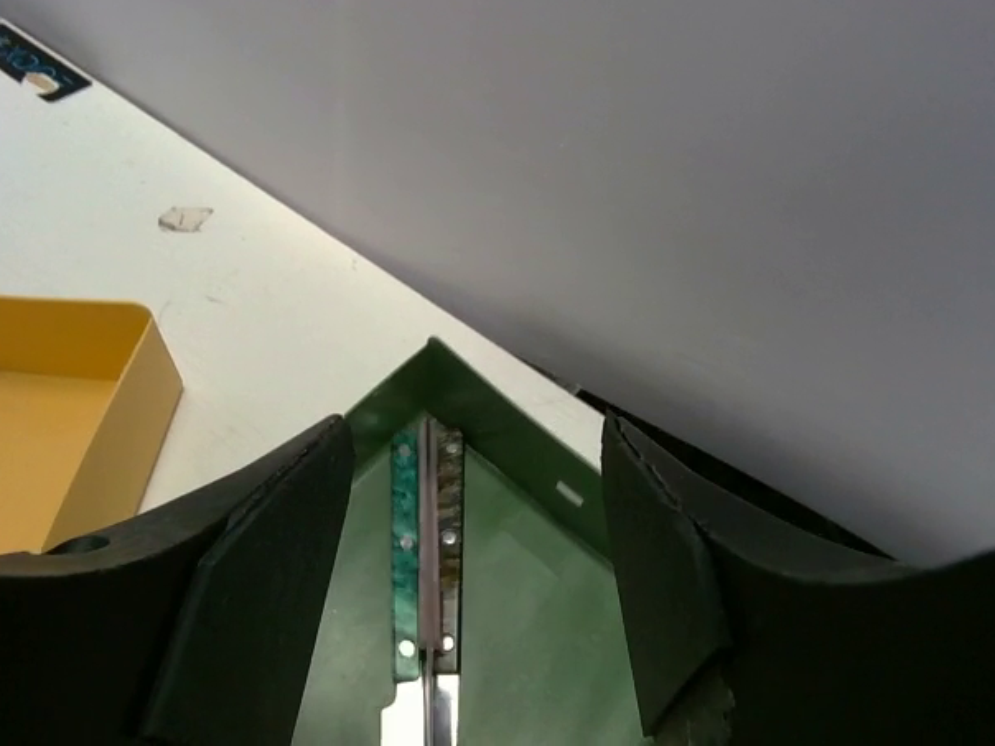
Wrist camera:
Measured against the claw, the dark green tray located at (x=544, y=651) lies right.
